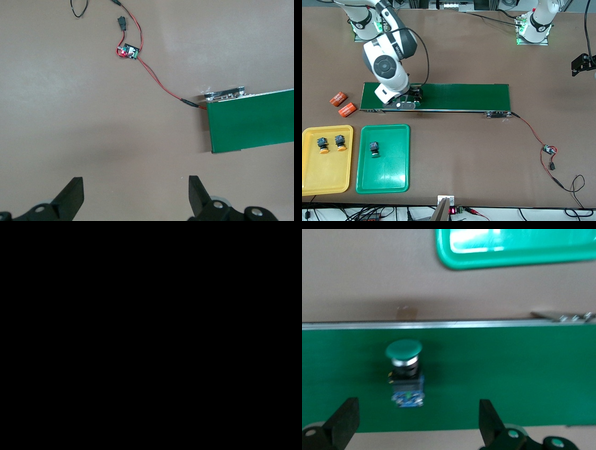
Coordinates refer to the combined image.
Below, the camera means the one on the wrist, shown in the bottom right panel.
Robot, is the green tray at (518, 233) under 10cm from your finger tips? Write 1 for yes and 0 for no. 0
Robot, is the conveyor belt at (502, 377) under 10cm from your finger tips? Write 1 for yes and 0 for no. 0
